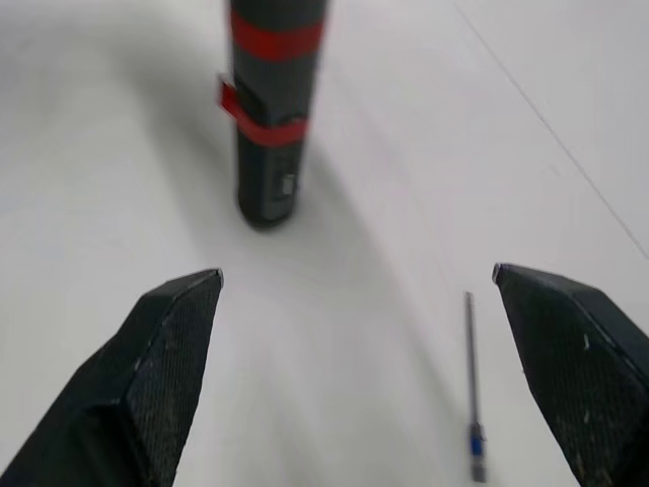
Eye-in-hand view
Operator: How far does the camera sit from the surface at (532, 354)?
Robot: 8.4 centimeters
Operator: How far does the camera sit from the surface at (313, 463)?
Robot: 16.8 centimeters
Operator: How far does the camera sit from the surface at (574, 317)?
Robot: 7.1 centimeters
